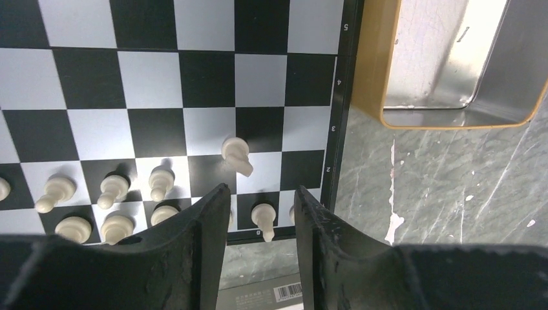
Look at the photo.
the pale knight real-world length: 24 millimetres
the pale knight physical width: 16 millimetres
